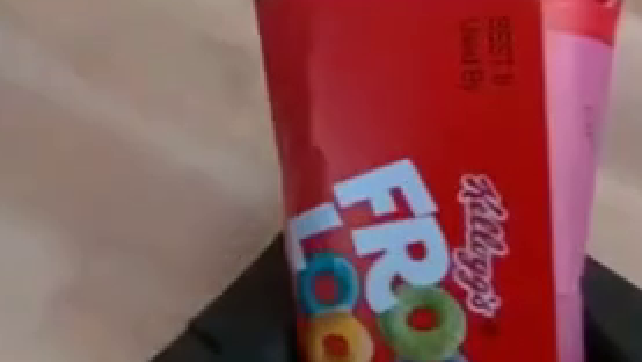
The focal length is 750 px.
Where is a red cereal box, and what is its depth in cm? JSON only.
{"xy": [439, 70], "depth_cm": 7.3}
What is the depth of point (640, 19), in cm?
22.6
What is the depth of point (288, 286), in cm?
8.6
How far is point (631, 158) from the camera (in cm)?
22.2
